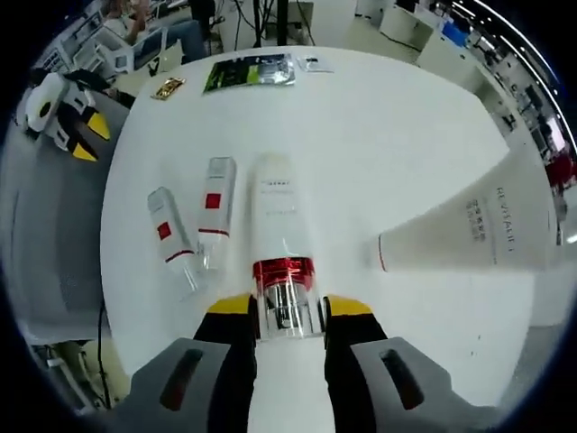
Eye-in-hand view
I'd like to know which is nearer the camera: the white table at (x=379, y=135) or point (x=394, y=268). Answer: Point (x=394, y=268).
Which is nearer in depth, point (x=299, y=102) or point (x=374, y=306)? Answer: Point (x=374, y=306).
Quick one: depth of point (x=408, y=263)? Answer: 12.3 centimetres.
Say whether point (x=305, y=276) sits closer to the lens than point (x=337, y=193) does. (Y/N) Answer: Y.
Find the depth of point (x=363, y=350). Answer: 5.0 centimetres.
